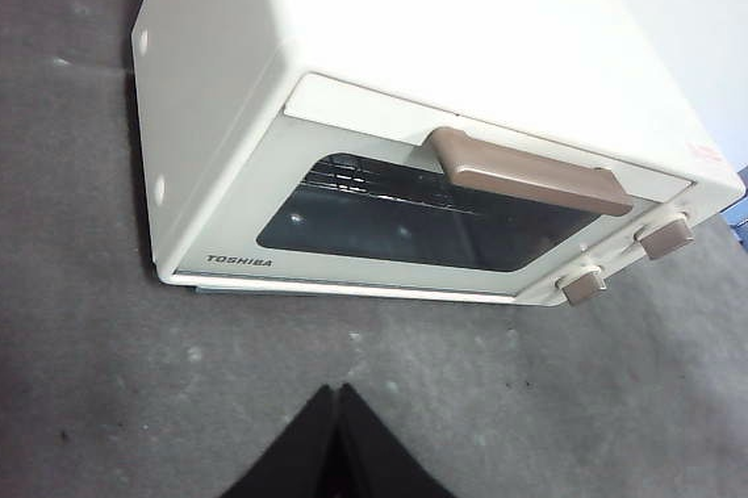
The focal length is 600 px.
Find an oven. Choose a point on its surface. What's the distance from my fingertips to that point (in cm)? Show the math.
Where the fingertips would meet: pixel (342, 400), depth ~ 12.3 cm
Oven: pixel (434, 111), depth ~ 26.4 cm
Forward = object depth - fingertip depth = 26.4 - 12.3 = 14.1 cm
Right of the fingertips ~ 4.2 cm
Down from the fingertips ~ -9.4 cm
Straight-line distance = sqrt(forward**2 + right**2 + down**2) = sqrt(14.1**2 + 4.2**2 + (-9.4)**2) = 17.5 cm
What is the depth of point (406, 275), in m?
0.420
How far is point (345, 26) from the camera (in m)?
0.247
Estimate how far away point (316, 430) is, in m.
0.099
